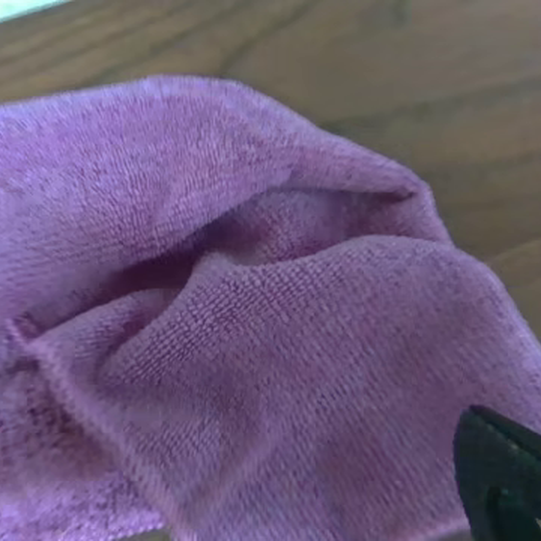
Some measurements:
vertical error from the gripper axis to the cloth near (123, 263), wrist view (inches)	up: 0.6
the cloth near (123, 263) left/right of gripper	left
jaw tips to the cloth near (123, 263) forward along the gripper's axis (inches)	2.2
